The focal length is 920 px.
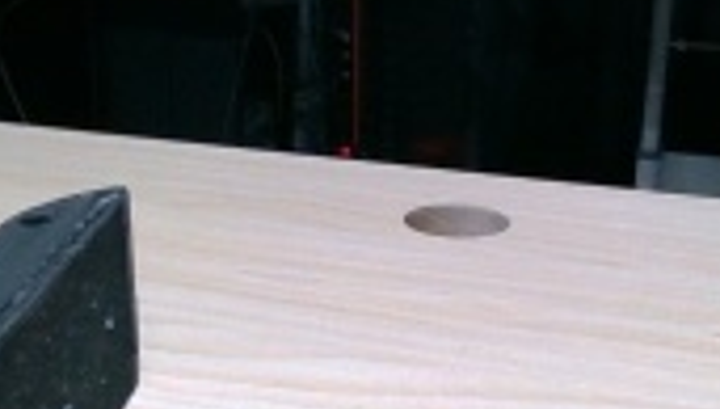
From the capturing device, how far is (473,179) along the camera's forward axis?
1.624 ft

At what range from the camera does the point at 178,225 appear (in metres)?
0.423

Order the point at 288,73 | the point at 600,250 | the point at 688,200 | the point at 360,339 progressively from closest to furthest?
the point at 360,339 → the point at 600,250 → the point at 688,200 → the point at 288,73

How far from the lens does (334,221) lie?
1.415 ft

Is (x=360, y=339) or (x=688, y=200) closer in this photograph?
(x=360, y=339)

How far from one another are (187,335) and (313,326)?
0.043m

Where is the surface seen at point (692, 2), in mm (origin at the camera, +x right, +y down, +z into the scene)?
(615, -374, 1649)

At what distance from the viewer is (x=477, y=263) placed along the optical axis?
14.96 inches

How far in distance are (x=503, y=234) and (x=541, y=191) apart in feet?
0.227

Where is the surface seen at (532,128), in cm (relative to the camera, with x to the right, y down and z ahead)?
(35.5, -15.6, 185.6)

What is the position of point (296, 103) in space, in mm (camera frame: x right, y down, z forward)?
(-112, -185, 1667)

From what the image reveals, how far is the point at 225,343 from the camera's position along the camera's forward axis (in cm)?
31.1

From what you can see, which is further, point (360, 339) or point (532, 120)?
point (532, 120)

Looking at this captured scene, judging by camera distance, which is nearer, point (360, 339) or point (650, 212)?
point (360, 339)

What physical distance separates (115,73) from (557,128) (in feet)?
2.909

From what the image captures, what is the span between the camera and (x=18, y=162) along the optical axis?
52.8 cm

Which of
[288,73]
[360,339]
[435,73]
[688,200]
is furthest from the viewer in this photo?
[435,73]

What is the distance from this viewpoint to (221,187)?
0.481m

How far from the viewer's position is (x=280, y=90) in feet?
5.245

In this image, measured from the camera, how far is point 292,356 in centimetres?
30.2

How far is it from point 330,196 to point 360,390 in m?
0.200

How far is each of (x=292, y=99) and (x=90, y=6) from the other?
401 millimetres

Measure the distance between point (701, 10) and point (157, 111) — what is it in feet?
3.247
